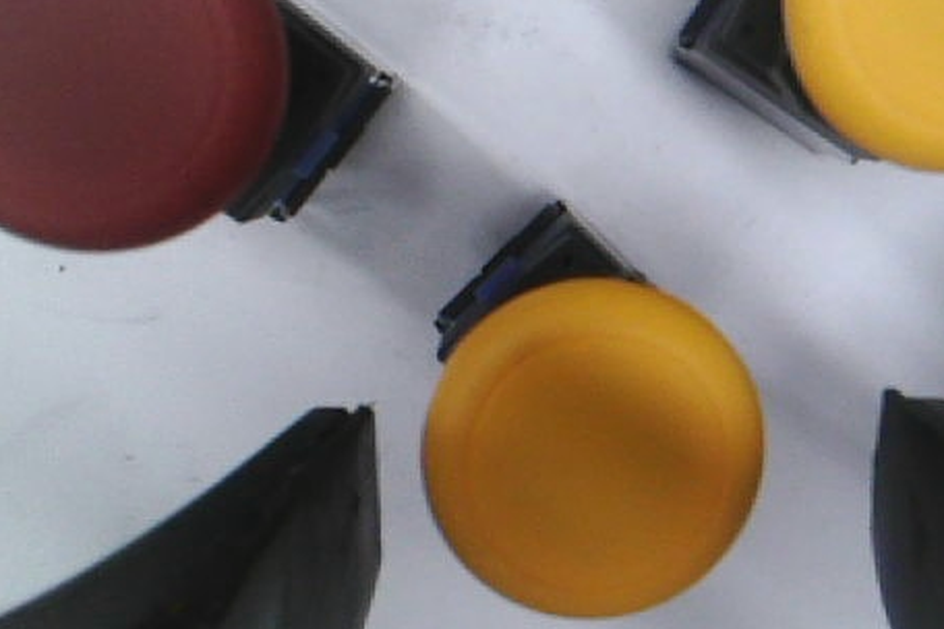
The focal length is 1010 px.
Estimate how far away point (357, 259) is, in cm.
18.1
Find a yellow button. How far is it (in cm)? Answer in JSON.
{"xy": [593, 431], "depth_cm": 11.1}
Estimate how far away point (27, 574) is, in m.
0.181
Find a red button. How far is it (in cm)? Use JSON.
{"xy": [123, 52], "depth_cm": 10.2}
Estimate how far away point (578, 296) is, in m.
0.112
